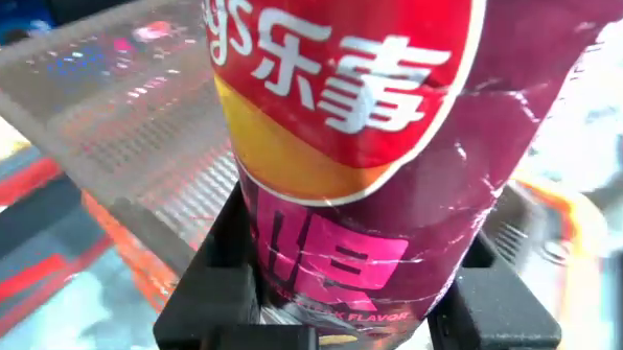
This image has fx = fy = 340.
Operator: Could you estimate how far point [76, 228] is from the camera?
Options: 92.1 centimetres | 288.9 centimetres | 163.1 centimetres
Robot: 92.1 centimetres
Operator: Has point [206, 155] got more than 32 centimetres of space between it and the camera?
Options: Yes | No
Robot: Yes
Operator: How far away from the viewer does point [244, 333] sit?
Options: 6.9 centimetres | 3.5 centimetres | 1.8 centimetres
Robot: 6.9 centimetres
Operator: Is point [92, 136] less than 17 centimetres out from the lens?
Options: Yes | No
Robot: No
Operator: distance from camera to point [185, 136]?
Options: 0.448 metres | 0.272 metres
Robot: 0.448 metres
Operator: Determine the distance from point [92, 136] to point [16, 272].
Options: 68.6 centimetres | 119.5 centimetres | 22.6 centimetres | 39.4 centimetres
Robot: 68.6 centimetres
